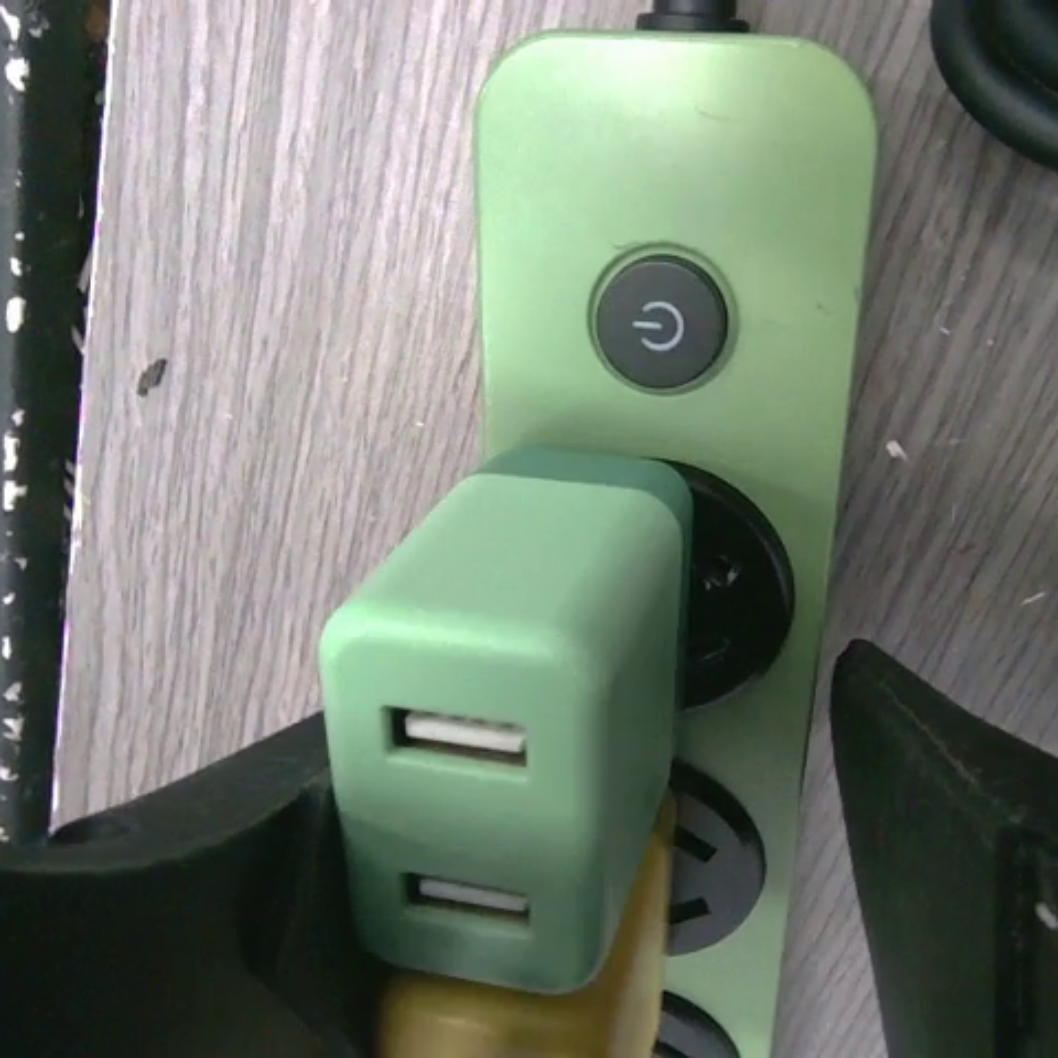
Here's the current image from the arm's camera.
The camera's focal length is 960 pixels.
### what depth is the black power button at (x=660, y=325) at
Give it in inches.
4.3

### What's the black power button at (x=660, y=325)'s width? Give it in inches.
0.6

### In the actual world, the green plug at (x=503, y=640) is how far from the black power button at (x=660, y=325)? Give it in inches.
1.8

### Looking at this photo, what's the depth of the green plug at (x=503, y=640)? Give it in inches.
3.1

